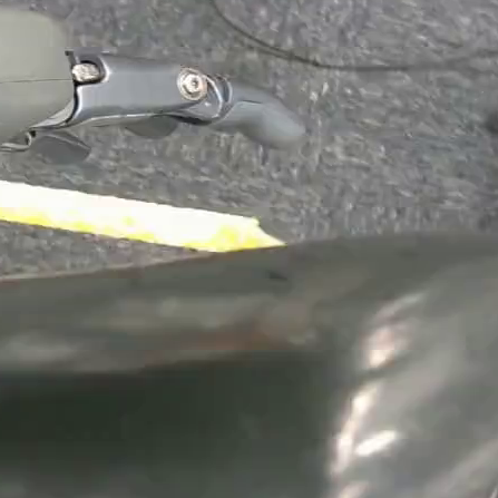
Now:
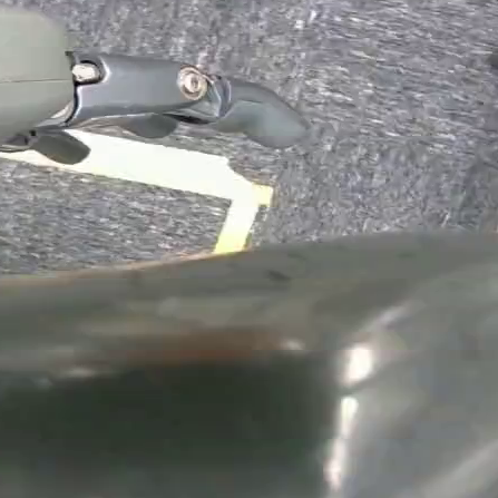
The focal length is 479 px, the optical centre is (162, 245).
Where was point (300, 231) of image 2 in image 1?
hidden
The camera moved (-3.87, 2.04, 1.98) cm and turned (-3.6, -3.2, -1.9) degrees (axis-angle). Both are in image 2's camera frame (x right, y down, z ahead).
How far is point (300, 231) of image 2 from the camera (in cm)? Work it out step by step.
In image 1: hidden, so can't triangulate
Estimated depth ≈ 69.5 cm
